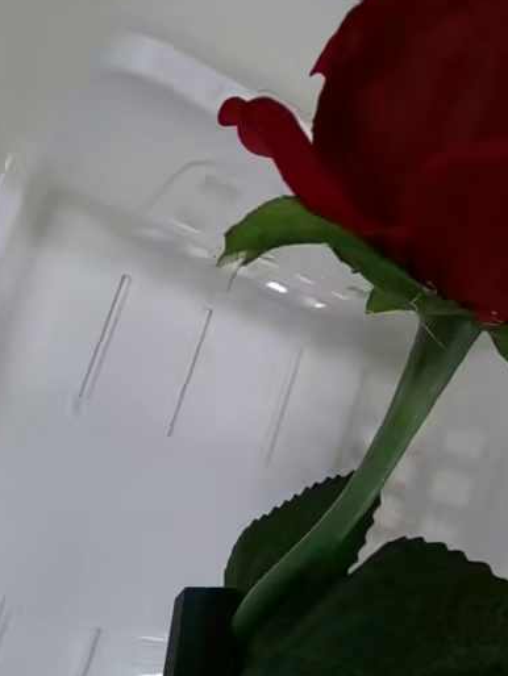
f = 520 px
Is it point (184, 91) or point (150, 241) that's closer to the camera?
point (184, 91)

What's the camera depth reading for point (48, 470)? I need it in millimetres. Digits only.
253

How far away from the viewer does point (86, 364) sit? I need it in millimetres. Digits only.
262

